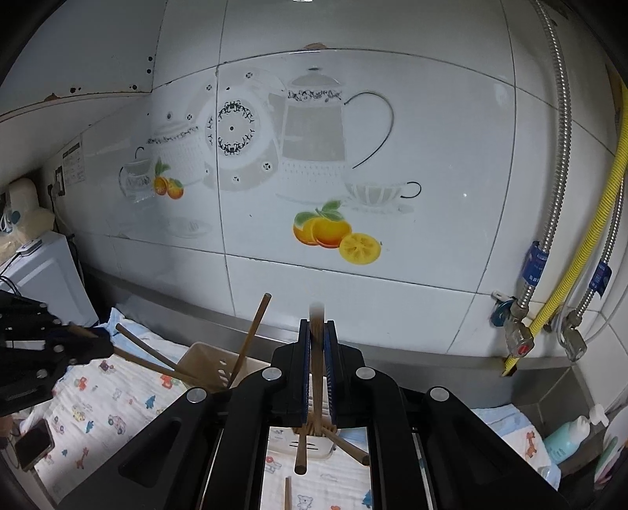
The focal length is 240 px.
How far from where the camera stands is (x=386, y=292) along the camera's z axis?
11.11 inches

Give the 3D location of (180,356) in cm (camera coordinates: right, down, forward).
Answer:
(-25.3, 17.0, 38.8)

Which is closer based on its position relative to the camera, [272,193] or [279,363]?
[279,363]

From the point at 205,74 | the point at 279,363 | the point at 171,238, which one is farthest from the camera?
the point at 171,238

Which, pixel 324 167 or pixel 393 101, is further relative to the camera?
pixel 324 167

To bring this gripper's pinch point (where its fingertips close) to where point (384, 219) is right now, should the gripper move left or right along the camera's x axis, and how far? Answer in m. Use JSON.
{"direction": "right", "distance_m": 0.073}

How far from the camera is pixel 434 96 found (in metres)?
0.168

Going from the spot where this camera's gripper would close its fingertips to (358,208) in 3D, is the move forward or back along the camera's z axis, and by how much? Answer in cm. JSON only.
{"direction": "forward", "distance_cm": 11.5}

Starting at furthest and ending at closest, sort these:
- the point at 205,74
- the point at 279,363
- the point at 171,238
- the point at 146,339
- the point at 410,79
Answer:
the point at 146,339 > the point at 171,238 > the point at 205,74 > the point at 410,79 > the point at 279,363

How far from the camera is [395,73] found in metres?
0.167

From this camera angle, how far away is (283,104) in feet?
0.682

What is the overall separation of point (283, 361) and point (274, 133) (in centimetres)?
22.8

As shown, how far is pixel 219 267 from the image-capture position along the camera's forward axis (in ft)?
1.085

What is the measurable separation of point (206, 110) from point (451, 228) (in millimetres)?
313

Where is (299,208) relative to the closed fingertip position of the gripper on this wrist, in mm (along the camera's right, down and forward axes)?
(-17, -101, 131)

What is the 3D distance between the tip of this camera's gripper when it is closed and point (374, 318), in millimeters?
194

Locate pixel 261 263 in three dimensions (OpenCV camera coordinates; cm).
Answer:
(-6.6, -0.5, 30.8)

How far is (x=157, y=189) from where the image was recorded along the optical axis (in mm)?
295

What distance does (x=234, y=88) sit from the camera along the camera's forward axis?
0.677 feet

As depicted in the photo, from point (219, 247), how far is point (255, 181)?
4.34 inches

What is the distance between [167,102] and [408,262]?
0.375 meters

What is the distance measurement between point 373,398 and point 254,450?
0.123ft

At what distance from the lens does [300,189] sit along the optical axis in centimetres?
24.9

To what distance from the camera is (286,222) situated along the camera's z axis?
272 millimetres

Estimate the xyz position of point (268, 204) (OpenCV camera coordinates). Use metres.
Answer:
(-0.051, -0.071, 0.267)

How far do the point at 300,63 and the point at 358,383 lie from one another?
0.886 feet

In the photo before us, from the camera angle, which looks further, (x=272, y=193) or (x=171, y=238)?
(x=171, y=238)
